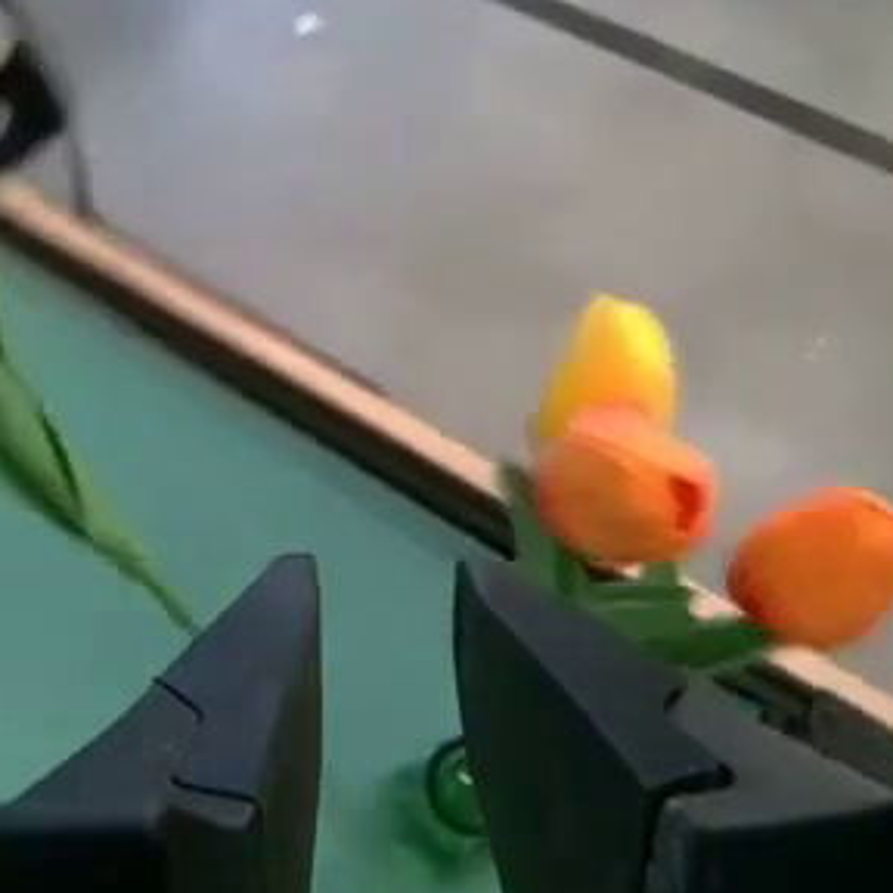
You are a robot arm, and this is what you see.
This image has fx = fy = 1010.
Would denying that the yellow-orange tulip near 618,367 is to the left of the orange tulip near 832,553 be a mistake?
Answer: Yes.
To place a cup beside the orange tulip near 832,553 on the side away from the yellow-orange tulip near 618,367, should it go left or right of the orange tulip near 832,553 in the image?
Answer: Right.
